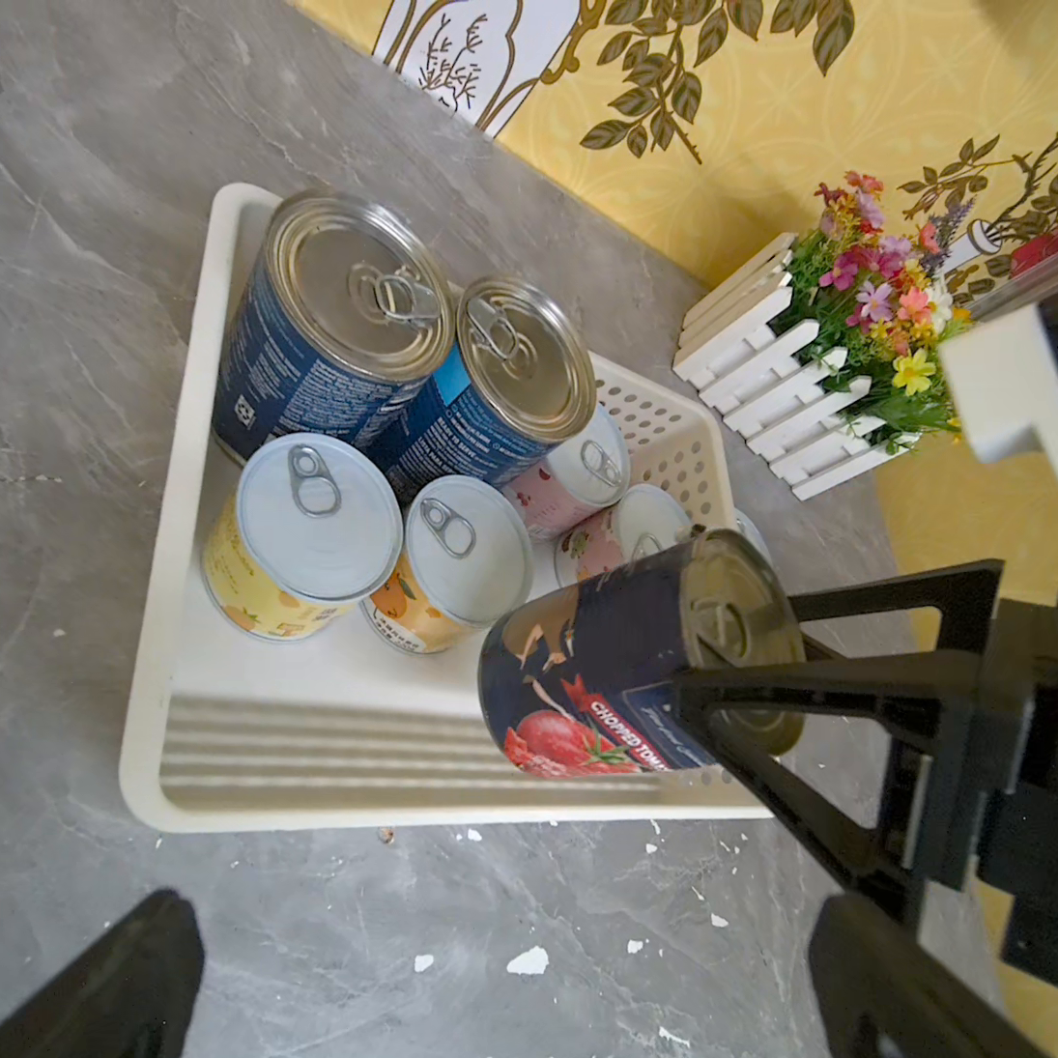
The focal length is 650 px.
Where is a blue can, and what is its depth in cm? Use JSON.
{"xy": [338, 344], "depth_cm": 25.9}
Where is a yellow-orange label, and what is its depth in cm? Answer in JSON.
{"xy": [280, 617], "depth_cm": 28.8}
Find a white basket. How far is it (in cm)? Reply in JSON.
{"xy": [326, 730], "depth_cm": 31.8}
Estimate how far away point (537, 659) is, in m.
0.249
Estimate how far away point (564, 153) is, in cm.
60.3
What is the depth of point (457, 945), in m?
0.323
